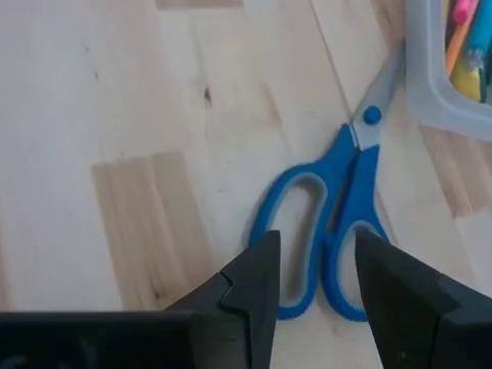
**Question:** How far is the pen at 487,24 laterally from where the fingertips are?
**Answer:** Right by 11.5 cm.

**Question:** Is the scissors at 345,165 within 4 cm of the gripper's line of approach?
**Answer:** Yes.

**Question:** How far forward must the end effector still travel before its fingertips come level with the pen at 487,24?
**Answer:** 13.4 cm.

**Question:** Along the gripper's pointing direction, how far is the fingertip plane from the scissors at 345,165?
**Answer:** 7.6 cm.

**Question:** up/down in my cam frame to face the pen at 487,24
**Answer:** Up.

